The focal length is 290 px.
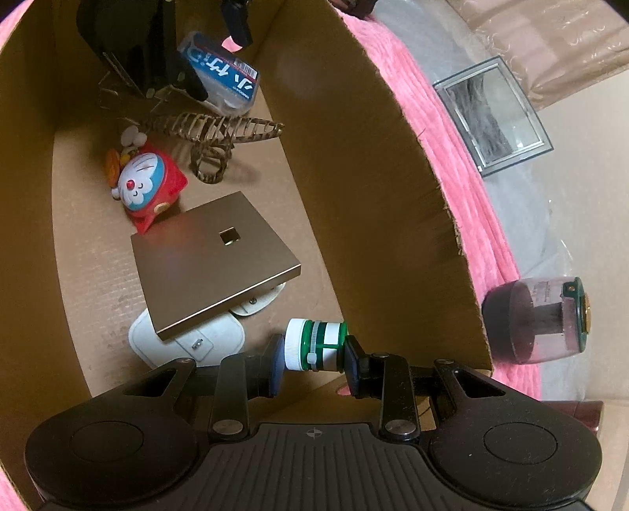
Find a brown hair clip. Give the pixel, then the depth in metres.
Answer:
[220, 130], 0.175 metres

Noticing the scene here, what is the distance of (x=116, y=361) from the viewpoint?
15.2 centimetres

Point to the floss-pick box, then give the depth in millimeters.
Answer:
(220, 79), 188 millimeters

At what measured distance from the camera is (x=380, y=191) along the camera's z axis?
162 millimetres

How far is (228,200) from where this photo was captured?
0.19m

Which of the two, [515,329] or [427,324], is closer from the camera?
[427,324]

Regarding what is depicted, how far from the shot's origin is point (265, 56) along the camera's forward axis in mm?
224

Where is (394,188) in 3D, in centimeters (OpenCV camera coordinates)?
(4.4, -4.5, 15.3)

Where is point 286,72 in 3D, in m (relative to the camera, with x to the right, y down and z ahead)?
(-0.022, -0.165, 0.204)

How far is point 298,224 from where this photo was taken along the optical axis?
23.6 cm

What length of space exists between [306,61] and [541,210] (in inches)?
33.84

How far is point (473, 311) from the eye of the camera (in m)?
0.13

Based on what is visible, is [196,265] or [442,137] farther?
[442,137]

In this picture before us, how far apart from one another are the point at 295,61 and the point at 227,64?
5.6cm

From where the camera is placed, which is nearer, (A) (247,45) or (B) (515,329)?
(A) (247,45)

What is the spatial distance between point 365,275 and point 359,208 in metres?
0.04

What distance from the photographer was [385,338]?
19.3cm

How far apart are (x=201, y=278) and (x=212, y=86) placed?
0.15m

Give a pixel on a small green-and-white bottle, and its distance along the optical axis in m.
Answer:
(317, 346), 0.129 m

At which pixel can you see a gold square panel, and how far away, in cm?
(212,260), 15.6 cm

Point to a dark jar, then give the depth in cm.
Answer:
(539,318), 29.1 cm

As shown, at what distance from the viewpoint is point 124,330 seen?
0.16m
